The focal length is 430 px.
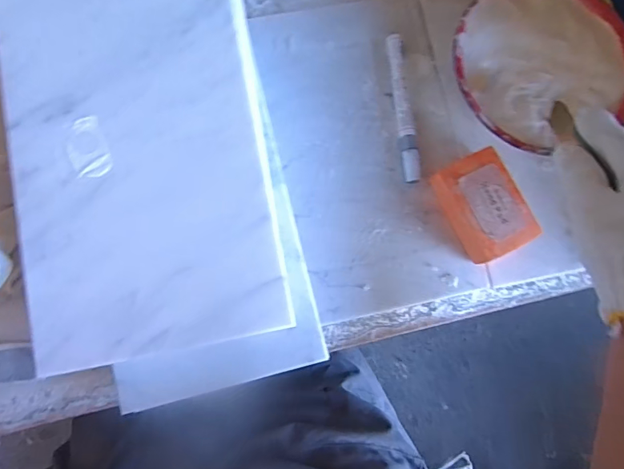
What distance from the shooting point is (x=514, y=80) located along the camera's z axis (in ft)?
1.290

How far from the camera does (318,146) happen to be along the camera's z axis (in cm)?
41.0

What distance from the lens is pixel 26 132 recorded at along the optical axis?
26.0cm

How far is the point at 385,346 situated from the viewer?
1.220 m

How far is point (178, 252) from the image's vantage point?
0.848 feet

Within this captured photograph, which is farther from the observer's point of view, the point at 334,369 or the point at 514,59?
the point at 334,369

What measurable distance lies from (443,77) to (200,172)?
0.936ft

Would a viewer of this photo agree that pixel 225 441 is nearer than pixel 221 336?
No

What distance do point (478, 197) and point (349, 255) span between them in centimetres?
12.4

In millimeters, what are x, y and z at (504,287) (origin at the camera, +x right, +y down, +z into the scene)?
(184, 51, 417)

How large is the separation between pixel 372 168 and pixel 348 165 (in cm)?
2.3

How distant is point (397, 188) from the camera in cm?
41.0

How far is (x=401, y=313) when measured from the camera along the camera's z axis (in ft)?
1.323

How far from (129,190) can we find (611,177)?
1.084 feet

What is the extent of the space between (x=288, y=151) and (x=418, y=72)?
0.156 metres

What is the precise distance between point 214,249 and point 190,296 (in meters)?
0.032

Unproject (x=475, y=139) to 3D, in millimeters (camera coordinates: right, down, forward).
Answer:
(157, -91, 422)

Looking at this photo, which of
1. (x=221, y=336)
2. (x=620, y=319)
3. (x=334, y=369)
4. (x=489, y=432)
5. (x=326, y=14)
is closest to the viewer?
(x=221, y=336)

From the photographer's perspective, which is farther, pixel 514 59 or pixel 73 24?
pixel 514 59

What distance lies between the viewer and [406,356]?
1.224m

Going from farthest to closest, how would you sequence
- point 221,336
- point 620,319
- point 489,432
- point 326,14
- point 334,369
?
1. point 489,432
2. point 334,369
3. point 326,14
4. point 620,319
5. point 221,336

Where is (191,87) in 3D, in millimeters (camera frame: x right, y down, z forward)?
(-77, -94, 275)

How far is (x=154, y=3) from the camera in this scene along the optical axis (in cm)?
28.2
